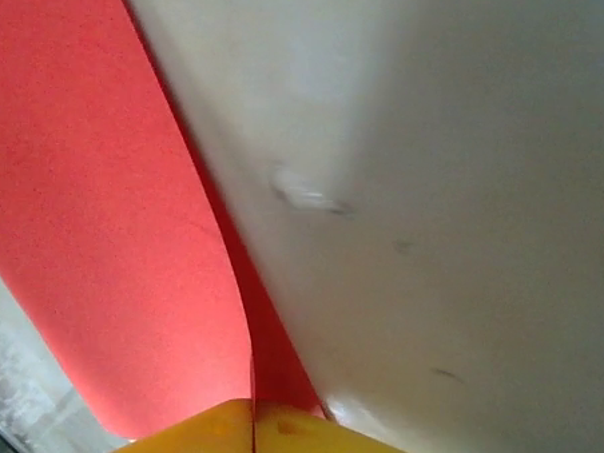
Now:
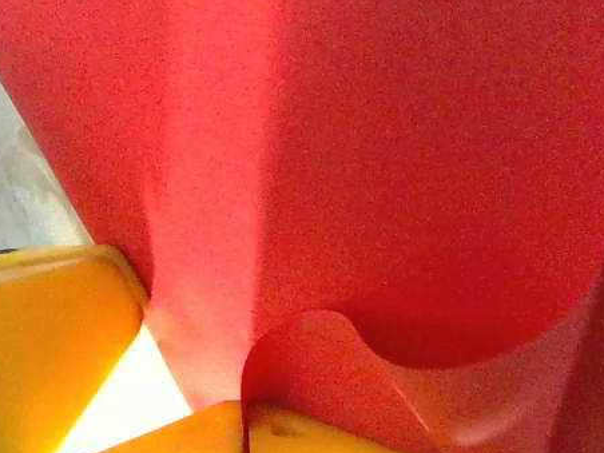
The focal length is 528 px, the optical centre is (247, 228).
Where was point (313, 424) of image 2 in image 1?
moved
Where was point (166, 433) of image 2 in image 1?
on the gripper
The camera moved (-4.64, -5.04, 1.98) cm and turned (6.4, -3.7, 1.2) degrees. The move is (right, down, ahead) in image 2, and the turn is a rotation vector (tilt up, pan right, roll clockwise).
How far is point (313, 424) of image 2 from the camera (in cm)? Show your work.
Same point in image 1: it moved, so can't triangulate
Estimated depth ≈ 8.0 cm
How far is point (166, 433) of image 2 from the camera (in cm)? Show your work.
Same point in image 1: it moves with the camera, so can't triangulate
Estimated depth ≈ 7.7 cm
